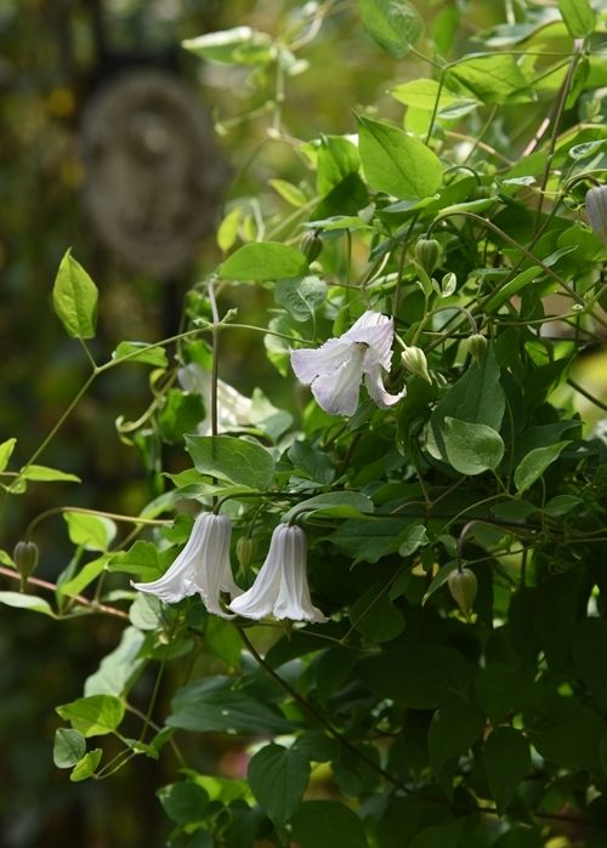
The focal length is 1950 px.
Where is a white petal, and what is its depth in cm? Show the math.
Pixel: (295, 582)
Edges: (293, 527), (298, 620)
Size in the image = √((298 - 293)² + (620 - 527)²) = 93 px
Real size ≈ 3.5 cm
Depth = focal length × real size / size in the image = 1950 × 3.5 / 93 = 73.4 cm
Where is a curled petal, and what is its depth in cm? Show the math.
Pixel: (319, 359)
Edges: (294, 370), (351, 346)
Size in the image = √((351 - 294)² + (370 - 346)²) = 62 px
Real size ≈ 2.4 cm
Depth = focal length × real size / size in the image = 1950 × 2.4 / 62 = 75.5 cm
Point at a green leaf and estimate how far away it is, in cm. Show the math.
Pixel: (222, 710)
Edges: (171, 701), (291, 726)
Size in the image = √((291 - 171)² + (726 - 701)²) = 123 px
Real size ≈ 5.5 cm
Depth = focal length × real size / size in the image = 1950 × 5.5 / 123 = 87.2 cm
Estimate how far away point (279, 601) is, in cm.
72.8
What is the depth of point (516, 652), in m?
0.808
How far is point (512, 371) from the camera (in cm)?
77.3
